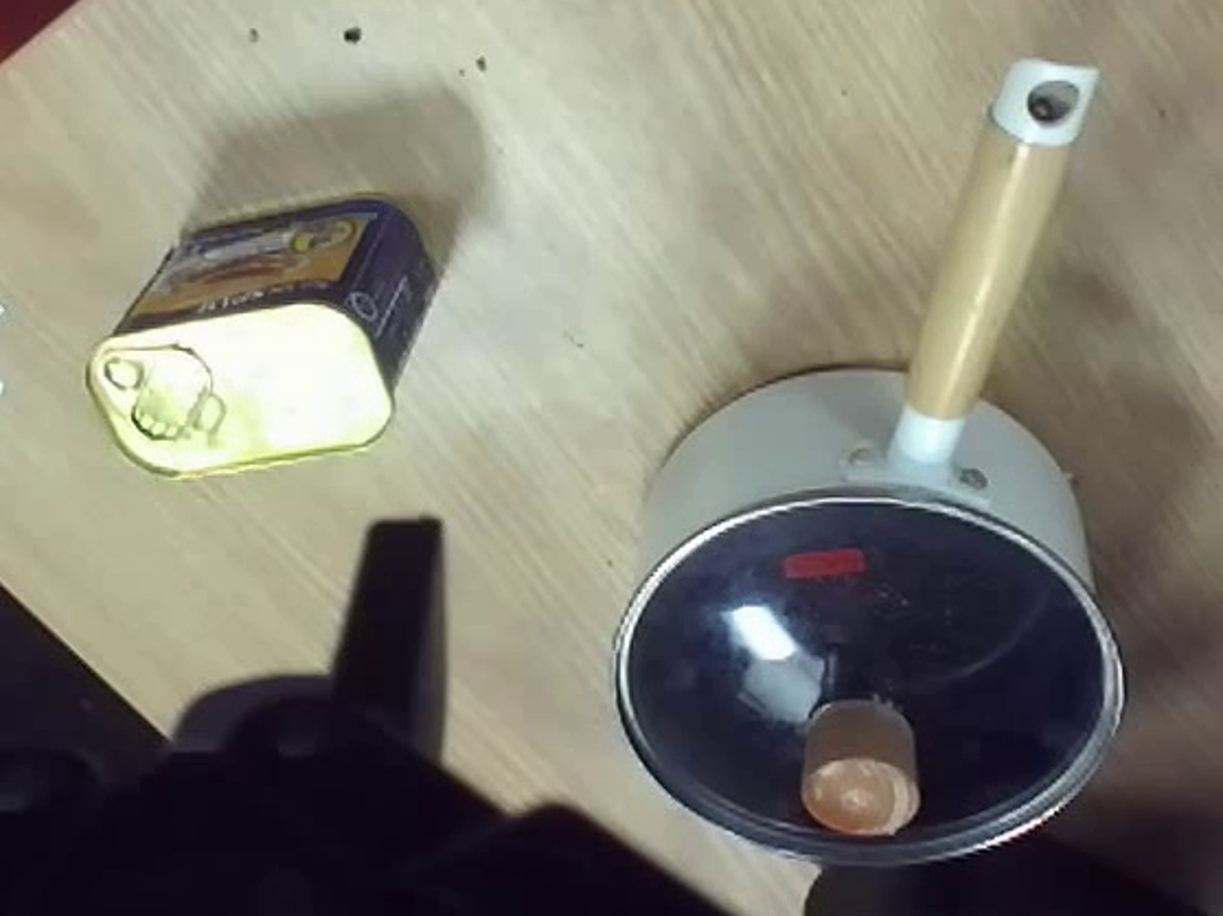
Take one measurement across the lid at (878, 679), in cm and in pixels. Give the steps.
True span ≈ 16.8 cm
Edge pixels: (616, 679), (1118, 679)
Span in the image = 1118 - 616 = 502 px
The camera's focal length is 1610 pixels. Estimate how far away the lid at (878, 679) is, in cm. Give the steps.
Distance = focal length × true span / span in the image = 1610 × 16.8 / 502 = 53.9 cm
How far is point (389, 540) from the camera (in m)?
0.145
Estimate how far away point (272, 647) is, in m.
0.701
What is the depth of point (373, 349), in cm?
51.2
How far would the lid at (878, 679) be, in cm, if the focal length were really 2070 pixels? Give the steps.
Distance = focal length × true span / span in the image = 2070 × 16.8 / 502 = 69.3 cm
